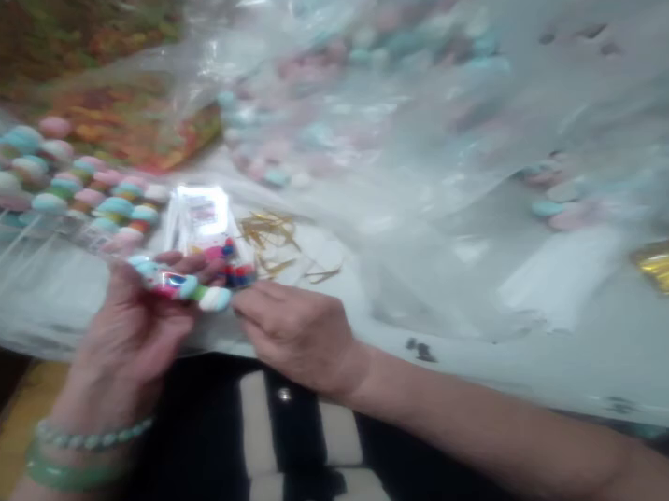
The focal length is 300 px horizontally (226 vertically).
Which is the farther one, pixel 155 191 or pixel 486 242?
pixel 486 242

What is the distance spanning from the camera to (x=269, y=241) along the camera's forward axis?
0.33 meters

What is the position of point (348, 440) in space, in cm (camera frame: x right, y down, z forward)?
(0.7, 17.9, 22.8)

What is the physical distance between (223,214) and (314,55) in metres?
0.25

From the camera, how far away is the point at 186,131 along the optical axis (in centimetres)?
31.9

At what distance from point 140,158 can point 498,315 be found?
1.515ft

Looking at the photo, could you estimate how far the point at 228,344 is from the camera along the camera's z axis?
0.30m

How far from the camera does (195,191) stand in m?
0.33

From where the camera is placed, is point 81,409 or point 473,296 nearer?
point 81,409

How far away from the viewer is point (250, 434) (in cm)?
22.2

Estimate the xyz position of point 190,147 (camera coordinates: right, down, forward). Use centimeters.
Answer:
(-17.7, -16.9, 33.1)

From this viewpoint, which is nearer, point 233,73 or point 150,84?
point 233,73

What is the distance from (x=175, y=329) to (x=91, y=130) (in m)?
0.33

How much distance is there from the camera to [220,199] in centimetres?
32.7

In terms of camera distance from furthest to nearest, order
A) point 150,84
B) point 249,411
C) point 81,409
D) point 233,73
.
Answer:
1. point 150,84
2. point 233,73
3. point 249,411
4. point 81,409

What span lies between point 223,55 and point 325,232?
0.29 metres

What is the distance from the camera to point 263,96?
12.43 inches

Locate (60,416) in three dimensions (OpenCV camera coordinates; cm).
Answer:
(-18.1, 14.8, 17.4)

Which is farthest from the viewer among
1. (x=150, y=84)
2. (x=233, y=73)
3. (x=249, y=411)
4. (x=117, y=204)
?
(x=150, y=84)

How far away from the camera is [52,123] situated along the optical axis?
26.7 cm

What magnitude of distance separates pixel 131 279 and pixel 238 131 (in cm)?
24.8

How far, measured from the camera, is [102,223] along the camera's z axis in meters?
0.27

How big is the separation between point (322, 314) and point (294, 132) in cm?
26.8
